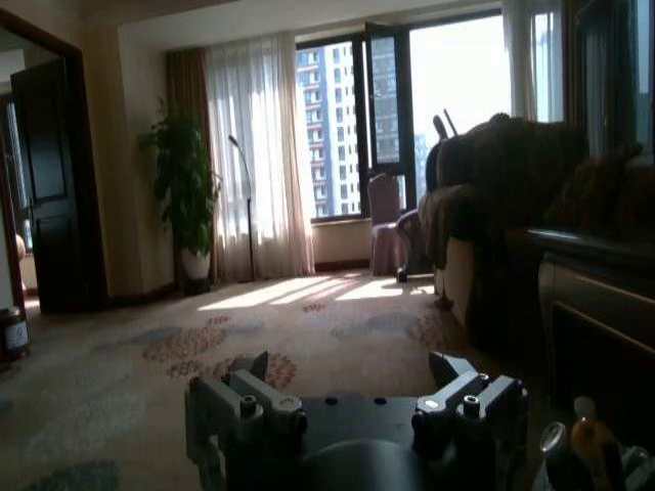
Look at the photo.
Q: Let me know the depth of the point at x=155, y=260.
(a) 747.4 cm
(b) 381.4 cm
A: b
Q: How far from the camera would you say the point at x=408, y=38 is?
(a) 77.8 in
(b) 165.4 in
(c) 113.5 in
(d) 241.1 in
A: b
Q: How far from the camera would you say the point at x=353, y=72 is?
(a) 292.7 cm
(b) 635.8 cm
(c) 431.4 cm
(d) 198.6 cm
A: c
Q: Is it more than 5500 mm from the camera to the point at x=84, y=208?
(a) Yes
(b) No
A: b
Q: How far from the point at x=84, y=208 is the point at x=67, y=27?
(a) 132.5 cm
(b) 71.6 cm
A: a
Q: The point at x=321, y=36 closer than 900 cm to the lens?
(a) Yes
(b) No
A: a
